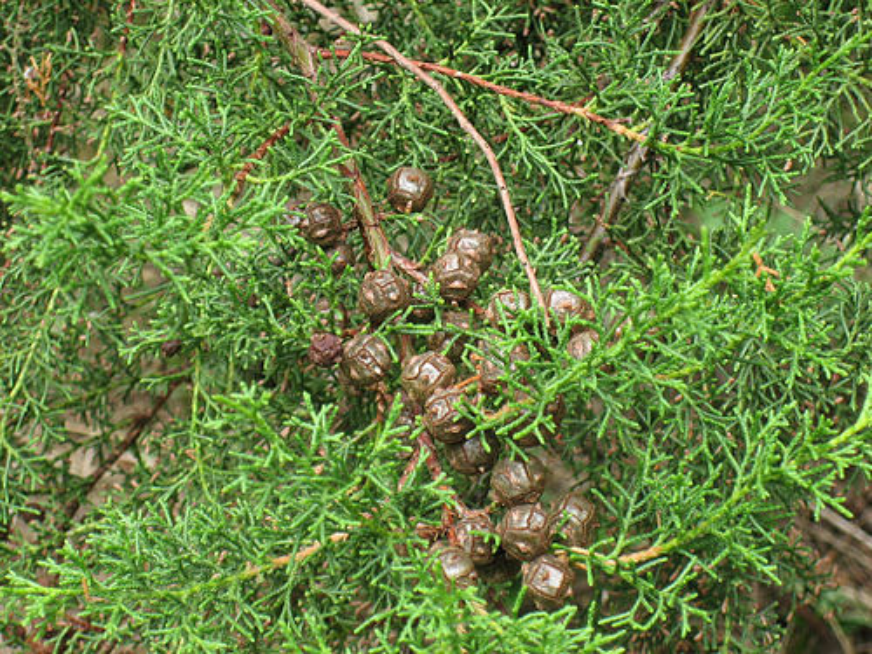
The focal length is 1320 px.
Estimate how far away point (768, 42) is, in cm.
59.0
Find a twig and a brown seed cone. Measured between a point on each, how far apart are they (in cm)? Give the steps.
Twig: at (499, 89), depth ≈ 52.7 cm
Brown seed cone: at (525, 532), depth ≈ 46.1 cm
Difference across the image ≈ 16.7 cm
Depth difference = 52.7 - 46.1 = 6.6 cm
Total distance = √(difference across the image² + depth difference²) = √(16.7² + 6.6²) = 18.0 cm
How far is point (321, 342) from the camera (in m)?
0.50
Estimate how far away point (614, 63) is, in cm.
53.6
